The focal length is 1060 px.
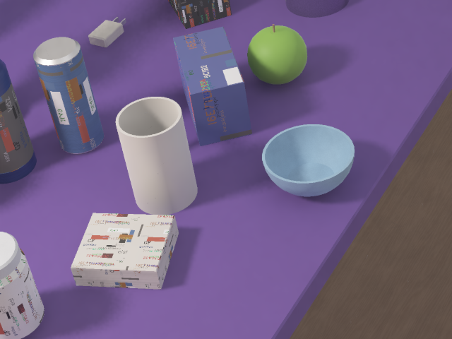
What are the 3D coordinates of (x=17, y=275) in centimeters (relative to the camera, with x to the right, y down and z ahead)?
(-19.4, 9.9, 98.6)

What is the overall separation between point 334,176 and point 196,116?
0.625ft

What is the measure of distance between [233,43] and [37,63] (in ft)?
1.005

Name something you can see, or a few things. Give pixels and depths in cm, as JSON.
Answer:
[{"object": "bowl", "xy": [308, 159], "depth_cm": 116.6}, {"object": "plug", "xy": [106, 32], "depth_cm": 141.0}]

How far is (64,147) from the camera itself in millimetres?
1239

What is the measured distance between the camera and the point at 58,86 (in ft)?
3.854

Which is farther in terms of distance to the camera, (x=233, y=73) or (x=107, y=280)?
(x=233, y=73)

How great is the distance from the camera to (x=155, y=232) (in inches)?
42.52

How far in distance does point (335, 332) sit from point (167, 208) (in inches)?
45.39

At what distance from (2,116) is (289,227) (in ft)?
1.114

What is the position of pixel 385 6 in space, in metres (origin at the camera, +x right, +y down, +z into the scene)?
(0.209, -0.214, 1.393)

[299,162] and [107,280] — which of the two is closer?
[107,280]

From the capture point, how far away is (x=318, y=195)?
1.114 metres

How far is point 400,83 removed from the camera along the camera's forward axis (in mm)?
1260

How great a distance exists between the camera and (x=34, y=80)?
137.6 centimetres

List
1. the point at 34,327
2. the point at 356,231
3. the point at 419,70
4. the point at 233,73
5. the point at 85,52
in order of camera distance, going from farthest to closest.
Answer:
1. the point at 85,52
2. the point at 419,70
3. the point at 233,73
4. the point at 356,231
5. the point at 34,327

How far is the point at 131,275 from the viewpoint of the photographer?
104.9cm

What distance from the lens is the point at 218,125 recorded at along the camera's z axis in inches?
47.54
